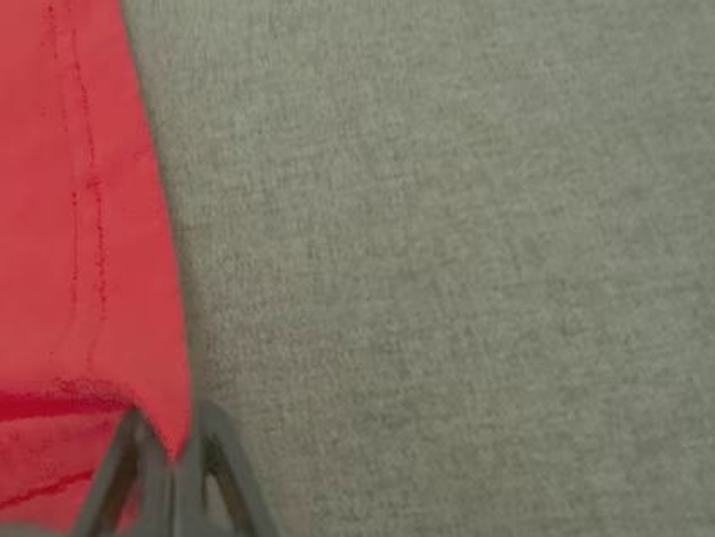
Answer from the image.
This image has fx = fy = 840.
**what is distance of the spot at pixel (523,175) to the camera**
Approximately 167 millimetres

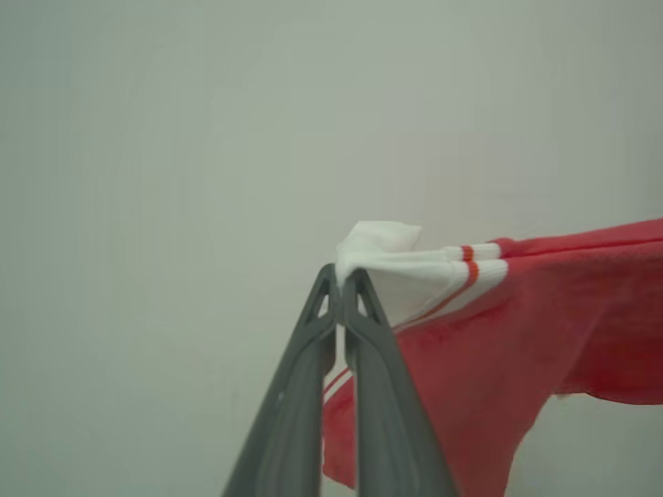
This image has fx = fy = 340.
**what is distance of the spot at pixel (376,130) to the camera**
Approximately 434 millimetres

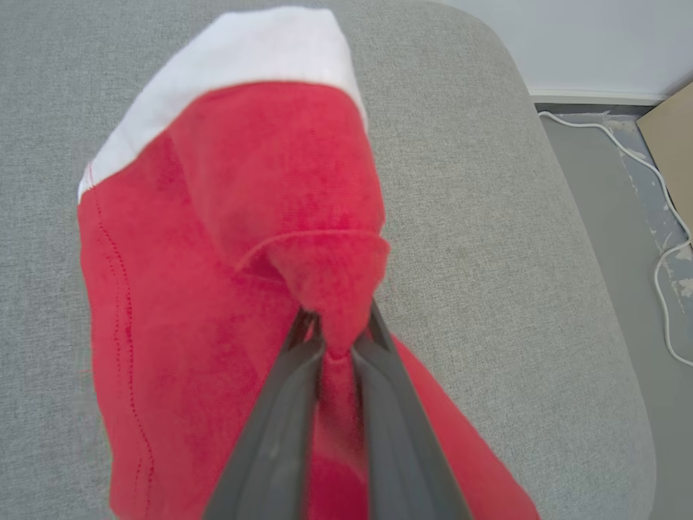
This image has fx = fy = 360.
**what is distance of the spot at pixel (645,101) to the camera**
Approximately 726 millimetres

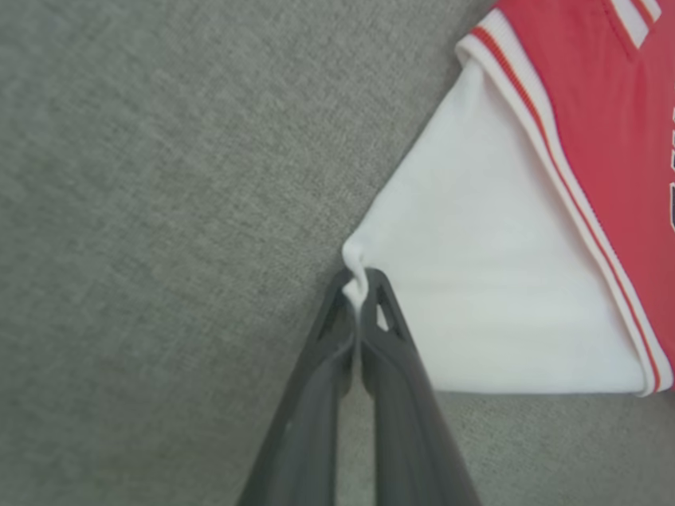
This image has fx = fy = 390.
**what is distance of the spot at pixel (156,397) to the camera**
Approximately 87 millimetres

